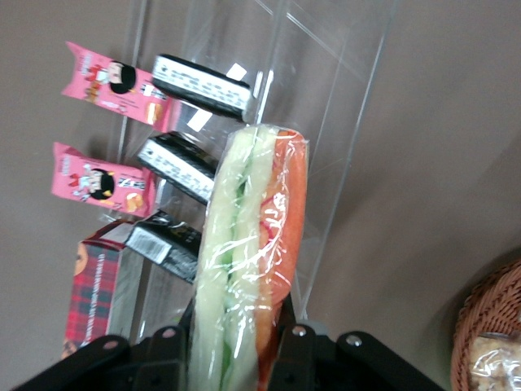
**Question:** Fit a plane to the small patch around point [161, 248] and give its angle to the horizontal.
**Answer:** 4 deg

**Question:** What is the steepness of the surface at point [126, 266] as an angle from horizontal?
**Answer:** 87 deg

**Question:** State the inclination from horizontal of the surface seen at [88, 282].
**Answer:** 2 deg

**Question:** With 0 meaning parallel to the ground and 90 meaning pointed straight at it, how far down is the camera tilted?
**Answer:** 79 deg

